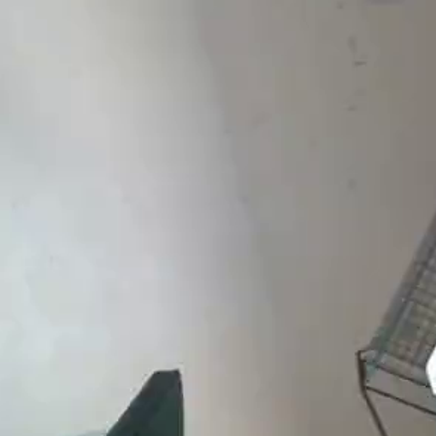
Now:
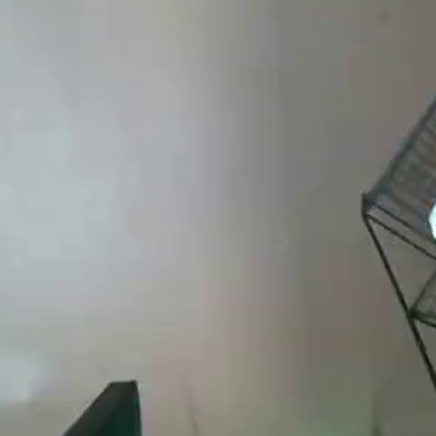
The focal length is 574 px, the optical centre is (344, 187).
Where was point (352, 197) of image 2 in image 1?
[347, 356]
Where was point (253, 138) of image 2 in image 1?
[240, 315]
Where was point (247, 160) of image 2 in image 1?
[237, 337]
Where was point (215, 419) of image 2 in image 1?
out of view
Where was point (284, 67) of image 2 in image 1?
[261, 245]
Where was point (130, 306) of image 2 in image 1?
out of view
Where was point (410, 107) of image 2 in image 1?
[391, 264]
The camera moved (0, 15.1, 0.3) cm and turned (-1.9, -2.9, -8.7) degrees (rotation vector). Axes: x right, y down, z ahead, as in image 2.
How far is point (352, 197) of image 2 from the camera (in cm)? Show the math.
Same point in image 1: (347, 356)
Lens distortion: small
Corrected for the turn = (347, 356) rotated by (1.9, 2.9, 8.7) degrees = (352, 336)
Shift in y = 336 - 197 = 139 px
Pixels from centre = 336 - 187 = 149 px
Depth = (focal length × move down - pixels from centre × move ahead) / shift = (574 × 15.1 - 149 × 0.3) / 139 = (8667.4 - 44.7) / 139 = 8622.7 / 139 = 62.0 cm
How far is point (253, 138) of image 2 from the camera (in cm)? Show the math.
Same point in image 1: (240, 315)
Lens distortion: small
Corrected for the turn = (240, 315) rotated by (1.9, 2.9, 8.7) degrees = (254, 280)
Shift in y = 280 - 138 = 142 px
Pixels from centre = 280 - 187 = 93 px
Depth = (focal length × move down - pixels from centre × move ahead) / shift = (574 × 15.1 - 93 × 0.3) / 142 = (8667.4 - 27.9) / 142 = 8639.5 / 142 = 60.8 cm
